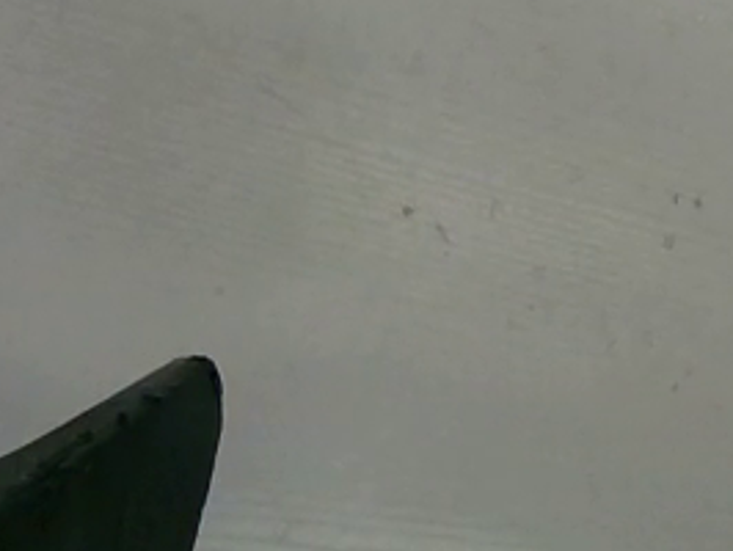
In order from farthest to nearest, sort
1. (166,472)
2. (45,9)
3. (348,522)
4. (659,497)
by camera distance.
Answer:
(659,497), (348,522), (45,9), (166,472)

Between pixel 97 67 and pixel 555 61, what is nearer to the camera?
pixel 97 67

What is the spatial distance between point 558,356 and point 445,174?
64 mm

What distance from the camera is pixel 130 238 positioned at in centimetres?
29.3

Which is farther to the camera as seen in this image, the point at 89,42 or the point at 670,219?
the point at 670,219

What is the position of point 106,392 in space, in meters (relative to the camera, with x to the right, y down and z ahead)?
(-0.065, 0.029, 0.293)

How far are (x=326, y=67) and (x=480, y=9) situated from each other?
0.162 feet

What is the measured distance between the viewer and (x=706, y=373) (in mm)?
332

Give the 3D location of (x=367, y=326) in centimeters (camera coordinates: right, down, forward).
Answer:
(0.1, 1.4, 30.7)

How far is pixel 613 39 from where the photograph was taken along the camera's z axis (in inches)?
12.65

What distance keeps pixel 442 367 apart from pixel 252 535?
0.221ft

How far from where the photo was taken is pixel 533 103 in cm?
31.6

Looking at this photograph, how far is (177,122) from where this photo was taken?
29.4cm

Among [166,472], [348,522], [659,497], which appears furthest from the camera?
[659,497]

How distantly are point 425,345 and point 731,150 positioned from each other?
0.118 m

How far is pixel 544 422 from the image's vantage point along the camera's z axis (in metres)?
0.320

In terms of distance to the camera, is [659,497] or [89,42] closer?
[89,42]

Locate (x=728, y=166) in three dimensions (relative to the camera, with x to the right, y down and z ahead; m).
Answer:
(0.116, -0.035, 0.332)

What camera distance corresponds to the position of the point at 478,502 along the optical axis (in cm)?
31.6

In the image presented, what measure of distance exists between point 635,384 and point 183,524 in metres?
0.214

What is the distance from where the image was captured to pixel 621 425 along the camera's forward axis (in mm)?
325

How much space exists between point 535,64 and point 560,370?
0.302 ft

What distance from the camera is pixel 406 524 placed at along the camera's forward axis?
0.311 metres
